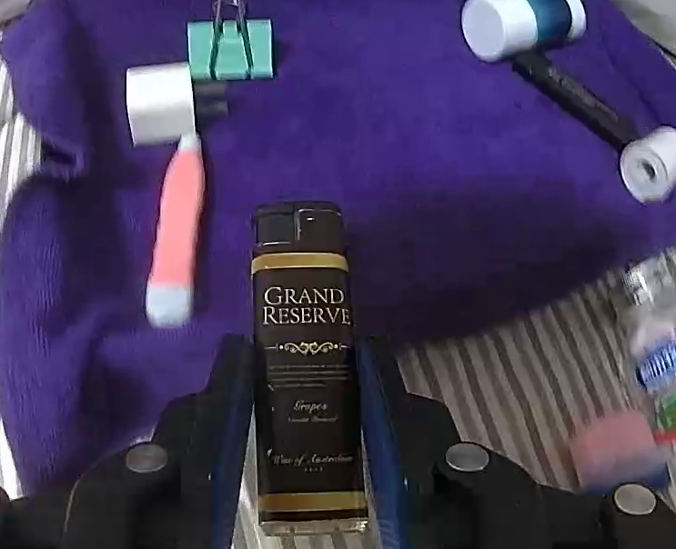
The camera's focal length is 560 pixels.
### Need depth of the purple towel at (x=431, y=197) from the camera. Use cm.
About 23.9 centimetres

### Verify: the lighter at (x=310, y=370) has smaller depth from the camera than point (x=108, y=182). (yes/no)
Yes

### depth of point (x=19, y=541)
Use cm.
About 6.5 centimetres

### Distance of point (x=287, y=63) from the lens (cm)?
About 27.1 centimetres

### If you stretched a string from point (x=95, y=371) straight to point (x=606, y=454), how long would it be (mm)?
About 170 millimetres

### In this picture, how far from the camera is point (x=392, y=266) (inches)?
About 8.6 inches

